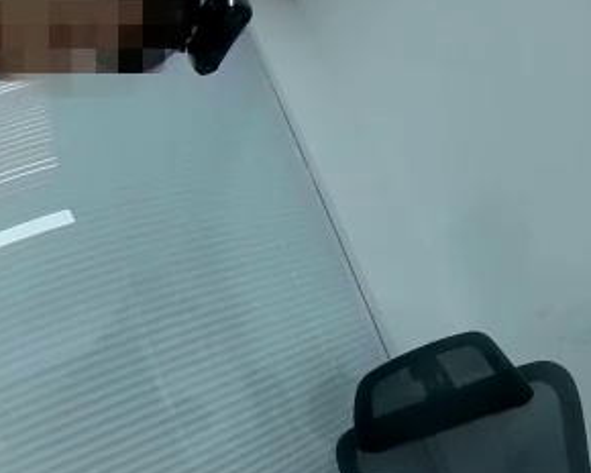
Input: Report the point-to-point distance between the spot at column 524, row 329 and the spot at column 225, row 325. (in inches)
Output: 28.8 inches
Input: How far is the spot at column 422, row 412 from where the picture was taken, in inches?
Output: 19.6 inches
Input: the depth at the spot at column 149, row 241, in inches?
Output: 28.3 inches
Input: Is the spot at column 551, row 321 more than 10 inches from where the picture was taken?
Output: yes
Input: For this image, determine the depth of the spot at column 225, row 325. (in inches)
Output: 26.7 inches
Input: I want to know how far the spot at column 422, row 412 is from the spot at column 149, row 241. (in inches)
Output: 27.8 inches
